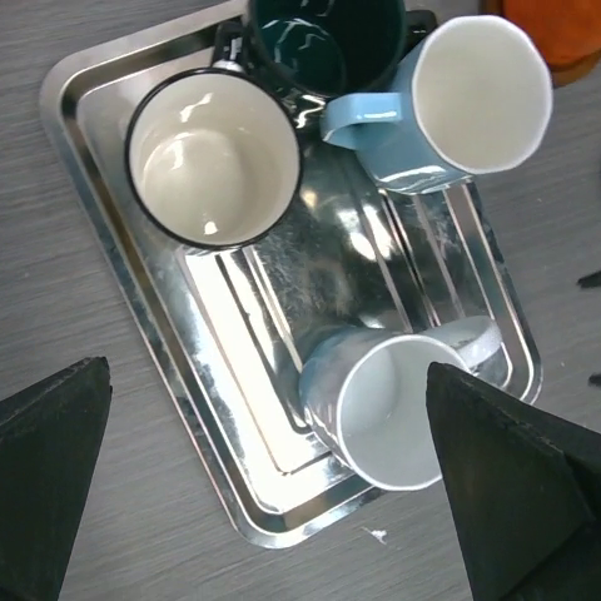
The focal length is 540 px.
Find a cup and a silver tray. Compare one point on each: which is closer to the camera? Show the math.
Cup: at (453, 125), depth ~ 31.8 cm
Silver tray: at (373, 259), depth ~ 38.9 cm
Depths: 31.8 < 38.9
Answer: cup
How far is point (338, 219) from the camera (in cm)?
38.2
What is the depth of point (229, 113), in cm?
31.1
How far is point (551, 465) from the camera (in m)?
0.08
